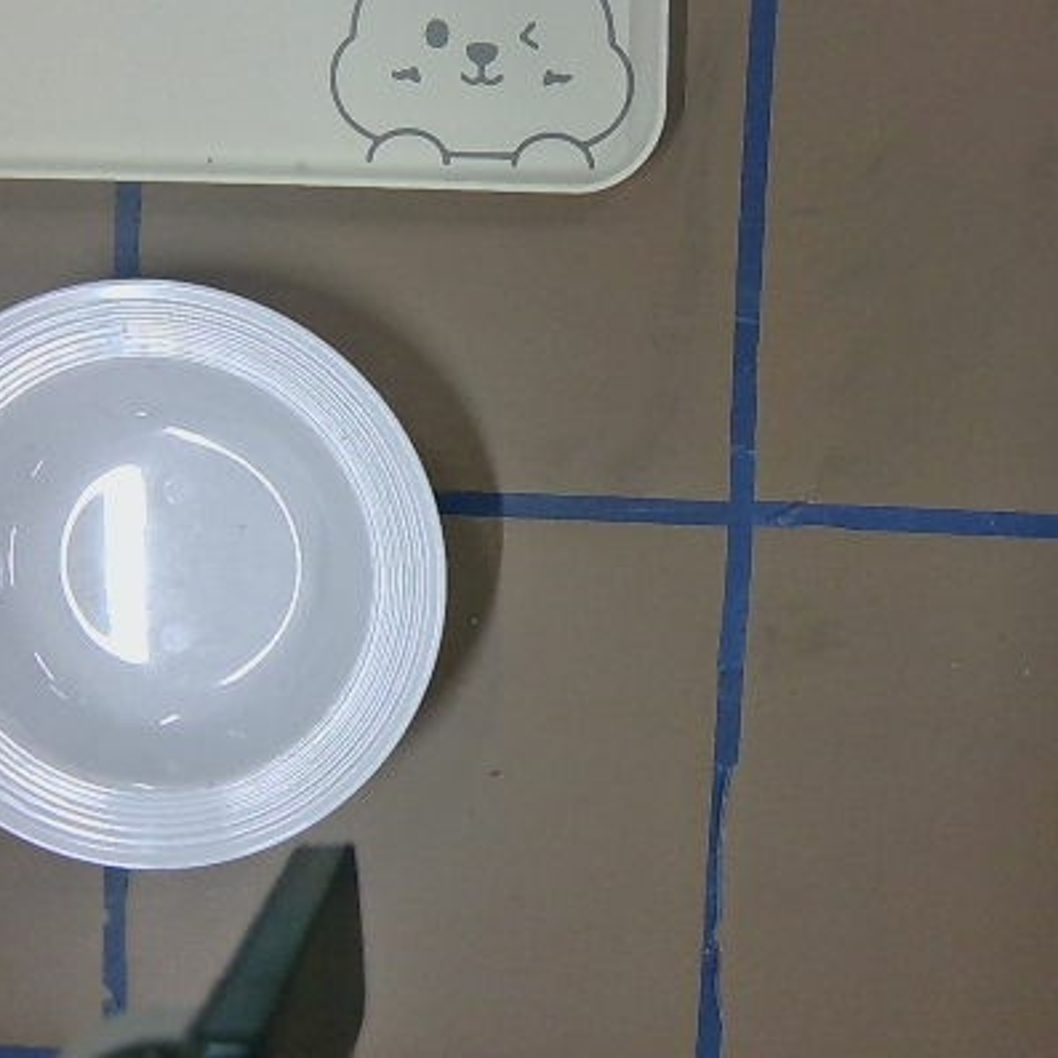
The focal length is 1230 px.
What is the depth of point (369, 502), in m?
0.46
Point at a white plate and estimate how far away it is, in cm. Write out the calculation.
Pixel: (147, 579)
Endpoints: (147, 281), (147, 864)
Span in pixels = 864 - 281 = 583 px
Actual span ≈ 22.3 cm
Distance = focal length × actual span / span in pixels = 1230 × 22.3 / 583 = 47.0 cm
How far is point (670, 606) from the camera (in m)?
0.50
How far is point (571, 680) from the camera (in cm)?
49.8
